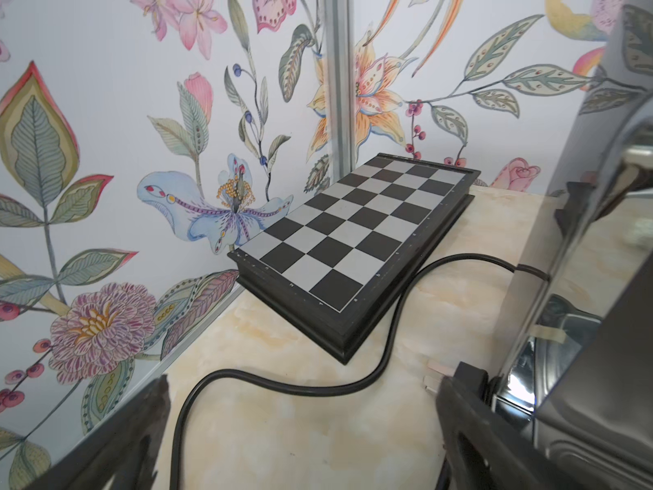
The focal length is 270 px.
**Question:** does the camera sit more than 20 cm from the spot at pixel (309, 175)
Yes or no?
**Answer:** yes

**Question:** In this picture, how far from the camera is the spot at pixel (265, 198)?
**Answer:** 38.8 cm

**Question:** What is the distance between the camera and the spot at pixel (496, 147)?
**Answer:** 42.7 cm

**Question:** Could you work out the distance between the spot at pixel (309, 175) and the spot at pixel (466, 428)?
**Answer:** 42.8 cm

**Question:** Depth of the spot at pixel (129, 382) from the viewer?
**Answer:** 26.6 cm

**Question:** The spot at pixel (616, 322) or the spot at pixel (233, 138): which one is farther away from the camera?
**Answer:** the spot at pixel (233, 138)

